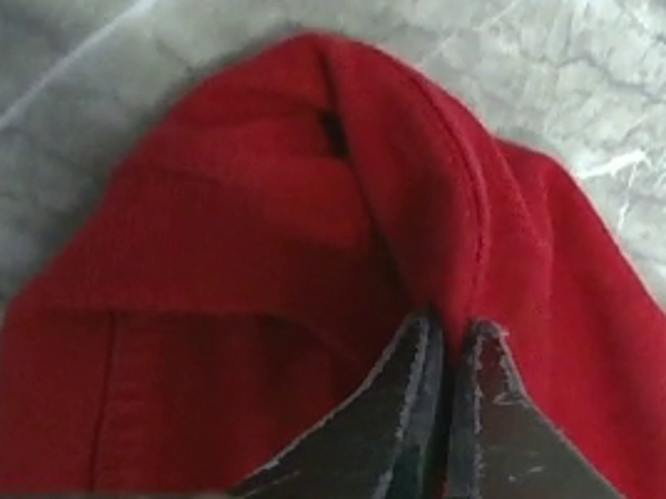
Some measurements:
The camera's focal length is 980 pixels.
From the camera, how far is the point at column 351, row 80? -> 5.8 inches
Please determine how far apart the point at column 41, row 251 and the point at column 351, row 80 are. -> 2.0 inches
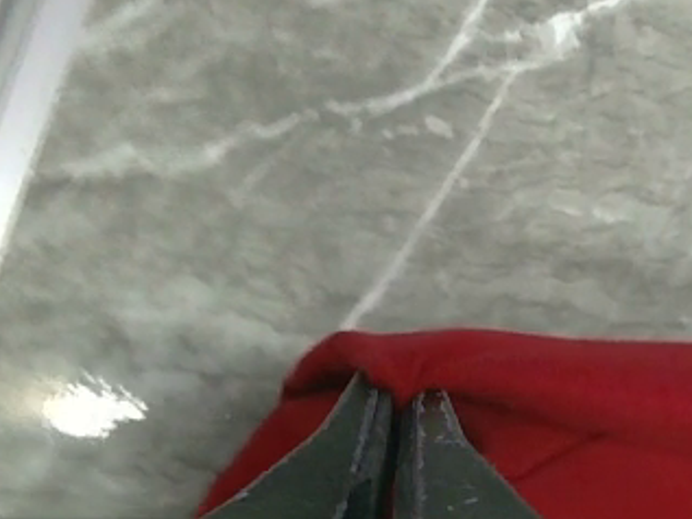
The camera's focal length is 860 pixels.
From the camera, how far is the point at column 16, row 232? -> 8.9 inches
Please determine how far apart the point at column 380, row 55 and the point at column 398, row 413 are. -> 6.3 inches
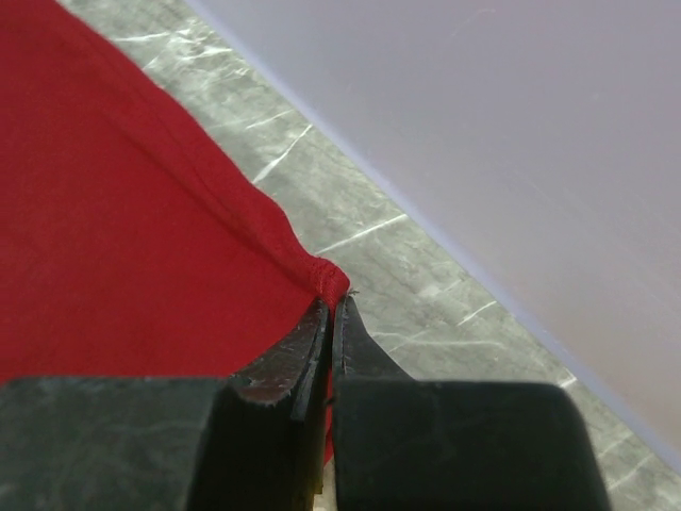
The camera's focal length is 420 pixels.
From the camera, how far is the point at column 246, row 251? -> 10.0 inches
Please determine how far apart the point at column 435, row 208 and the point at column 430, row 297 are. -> 2.3 inches
